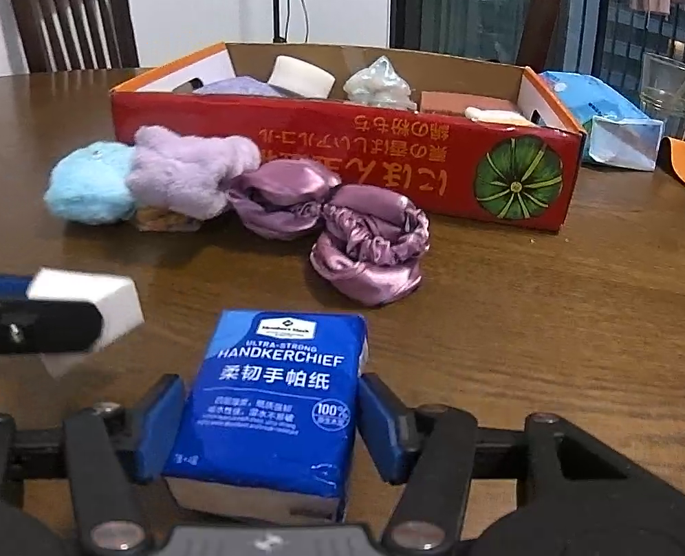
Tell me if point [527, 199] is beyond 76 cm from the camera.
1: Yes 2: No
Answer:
2
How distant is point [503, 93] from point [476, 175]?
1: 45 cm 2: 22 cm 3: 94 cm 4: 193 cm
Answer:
2
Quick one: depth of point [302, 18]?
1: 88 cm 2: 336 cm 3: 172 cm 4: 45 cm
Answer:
3
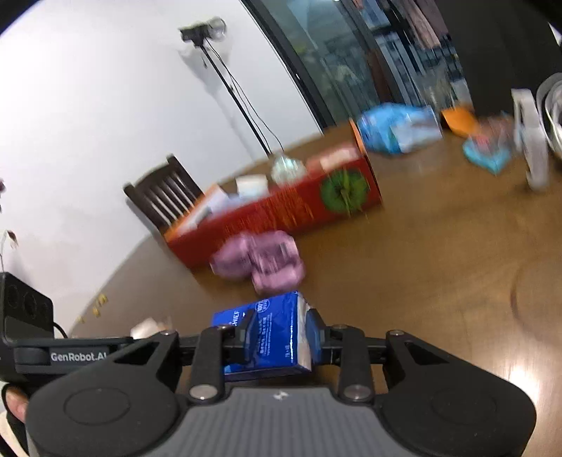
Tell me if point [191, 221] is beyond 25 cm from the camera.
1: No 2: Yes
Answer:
2
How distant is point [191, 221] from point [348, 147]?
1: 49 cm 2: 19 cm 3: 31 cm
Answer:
3
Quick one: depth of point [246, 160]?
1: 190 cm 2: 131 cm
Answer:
1
